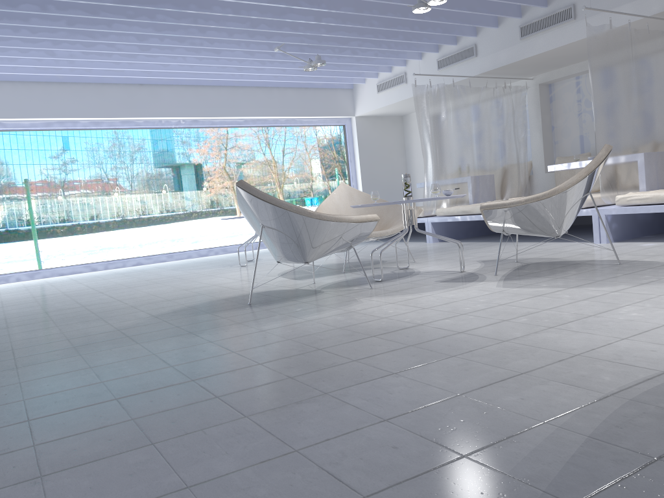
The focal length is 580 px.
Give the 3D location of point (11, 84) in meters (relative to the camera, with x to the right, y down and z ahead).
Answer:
(-3.91, -2.01, 7.02)

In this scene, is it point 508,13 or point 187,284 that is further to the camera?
point 508,13

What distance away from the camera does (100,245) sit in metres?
9.22

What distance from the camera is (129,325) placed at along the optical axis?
10.5 ft

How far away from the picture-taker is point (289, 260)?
3.66m

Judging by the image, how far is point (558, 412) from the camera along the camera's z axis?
4.48 feet

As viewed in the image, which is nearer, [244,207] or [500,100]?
[244,207]

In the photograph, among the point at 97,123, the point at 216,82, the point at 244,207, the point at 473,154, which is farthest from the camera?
the point at 216,82

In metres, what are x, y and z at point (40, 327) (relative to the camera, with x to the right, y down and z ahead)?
(-1.74, 0.47, 3.44)

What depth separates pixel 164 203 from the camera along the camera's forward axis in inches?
384

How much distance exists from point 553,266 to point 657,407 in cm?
261

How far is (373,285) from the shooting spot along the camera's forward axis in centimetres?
378

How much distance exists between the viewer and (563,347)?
190 cm

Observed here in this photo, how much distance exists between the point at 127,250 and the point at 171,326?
272 inches

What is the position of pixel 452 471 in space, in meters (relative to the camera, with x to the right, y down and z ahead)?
(0.24, 0.44, 1.13)

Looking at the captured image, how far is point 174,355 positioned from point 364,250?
446 centimetres

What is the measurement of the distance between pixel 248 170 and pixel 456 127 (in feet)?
15.2

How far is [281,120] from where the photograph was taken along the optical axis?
904 centimetres

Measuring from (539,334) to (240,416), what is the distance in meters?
1.16

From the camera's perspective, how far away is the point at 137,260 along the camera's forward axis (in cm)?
794

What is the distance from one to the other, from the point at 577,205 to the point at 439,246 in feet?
9.00

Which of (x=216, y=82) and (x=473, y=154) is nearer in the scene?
(x=473, y=154)

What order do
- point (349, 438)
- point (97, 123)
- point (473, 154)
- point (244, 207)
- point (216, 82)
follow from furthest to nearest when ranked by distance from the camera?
point (216, 82), point (97, 123), point (473, 154), point (244, 207), point (349, 438)
